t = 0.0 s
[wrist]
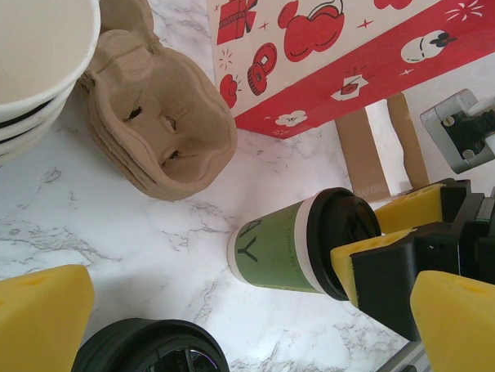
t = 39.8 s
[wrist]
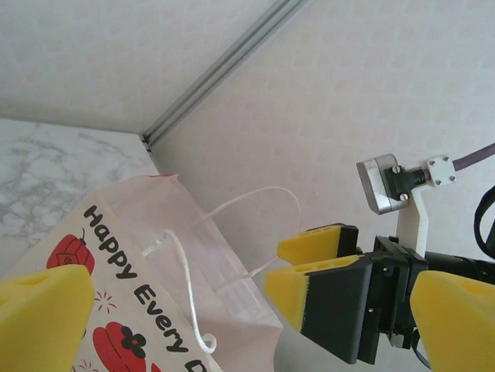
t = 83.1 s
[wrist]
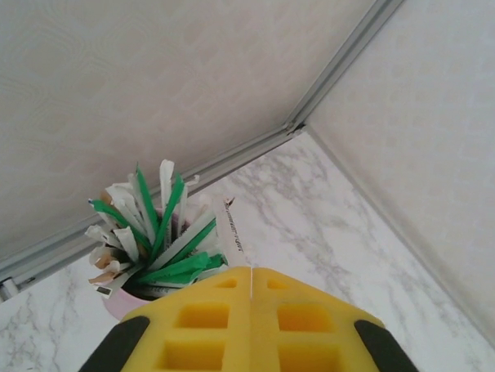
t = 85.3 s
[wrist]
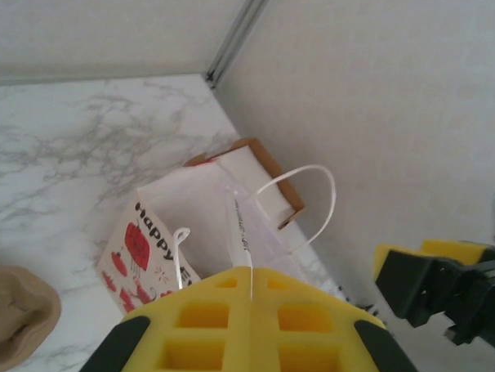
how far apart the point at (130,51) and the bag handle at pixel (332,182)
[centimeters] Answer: 52.9 cm
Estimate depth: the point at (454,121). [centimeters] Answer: 53.2 cm
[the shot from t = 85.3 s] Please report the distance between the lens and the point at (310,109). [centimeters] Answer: 72.7 cm
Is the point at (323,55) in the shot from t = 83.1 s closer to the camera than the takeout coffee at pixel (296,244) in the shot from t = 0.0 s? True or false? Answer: false
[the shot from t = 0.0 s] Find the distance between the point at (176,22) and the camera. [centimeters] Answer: 34.7 cm
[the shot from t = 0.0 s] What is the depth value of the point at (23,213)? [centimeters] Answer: 21.1 cm
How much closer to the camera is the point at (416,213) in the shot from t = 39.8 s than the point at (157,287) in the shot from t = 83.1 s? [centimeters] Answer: 11.3 cm
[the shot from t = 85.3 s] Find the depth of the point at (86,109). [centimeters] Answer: 62.4 cm
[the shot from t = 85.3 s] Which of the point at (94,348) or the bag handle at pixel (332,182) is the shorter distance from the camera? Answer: the point at (94,348)
